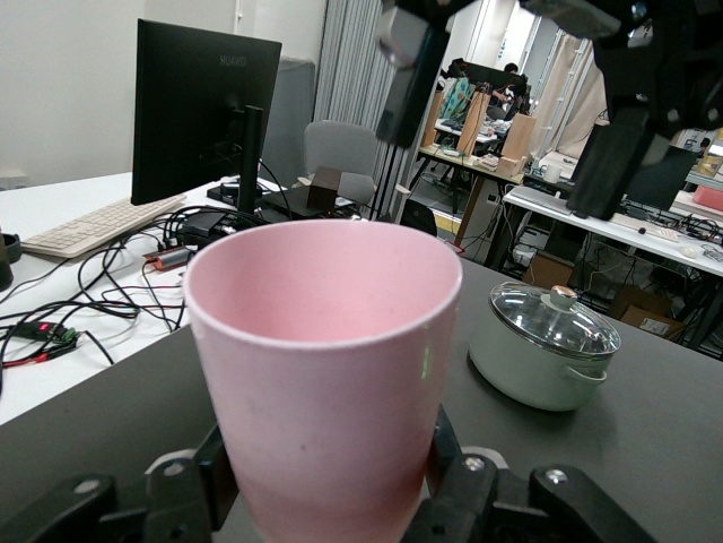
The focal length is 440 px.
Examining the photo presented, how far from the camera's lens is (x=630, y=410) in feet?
2.759

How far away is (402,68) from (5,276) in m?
0.828

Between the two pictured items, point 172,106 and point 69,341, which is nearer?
point 69,341

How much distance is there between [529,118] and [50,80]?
2.435m

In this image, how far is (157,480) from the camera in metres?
0.110

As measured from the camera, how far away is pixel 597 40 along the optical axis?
9.25 inches

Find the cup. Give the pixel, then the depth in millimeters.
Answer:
[328, 361], 82 millimeters

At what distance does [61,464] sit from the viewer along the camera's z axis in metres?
0.504

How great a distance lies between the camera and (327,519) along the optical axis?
0.108 metres

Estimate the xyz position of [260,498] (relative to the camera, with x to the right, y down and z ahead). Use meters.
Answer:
(-0.027, 0.057, 0.112)

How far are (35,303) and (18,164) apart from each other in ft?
5.649

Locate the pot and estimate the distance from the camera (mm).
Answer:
(541, 356), 715 mm

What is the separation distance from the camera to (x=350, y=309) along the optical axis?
142 mm

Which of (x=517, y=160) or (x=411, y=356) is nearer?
(x=411, y=356)

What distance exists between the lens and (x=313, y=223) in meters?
0.132

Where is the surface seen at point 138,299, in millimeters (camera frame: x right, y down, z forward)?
(-421, 42, 809)

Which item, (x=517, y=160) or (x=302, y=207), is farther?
(x=517, y=160)

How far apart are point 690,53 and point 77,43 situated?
8.375ft

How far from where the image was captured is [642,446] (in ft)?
2.476
